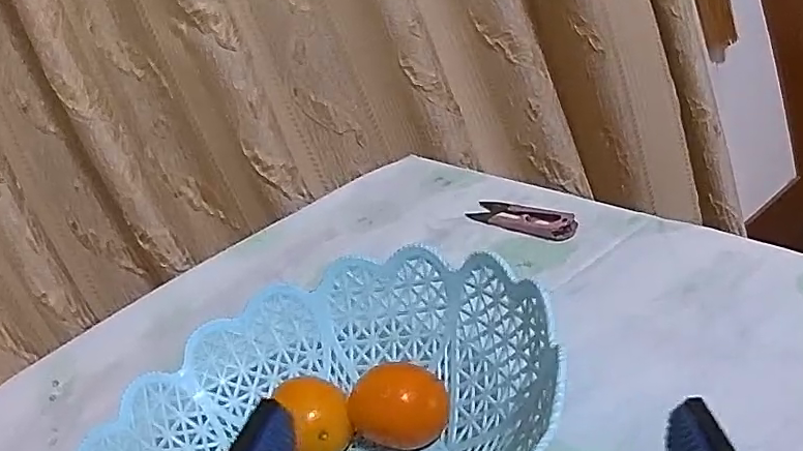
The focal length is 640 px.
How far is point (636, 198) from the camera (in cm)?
96.0
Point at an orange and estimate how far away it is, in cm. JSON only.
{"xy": [398, 407], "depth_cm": 23.2}
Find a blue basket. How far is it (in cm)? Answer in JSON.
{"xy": [473, 322], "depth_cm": 26.0}
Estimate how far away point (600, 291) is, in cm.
30.4
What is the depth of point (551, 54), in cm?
90.0
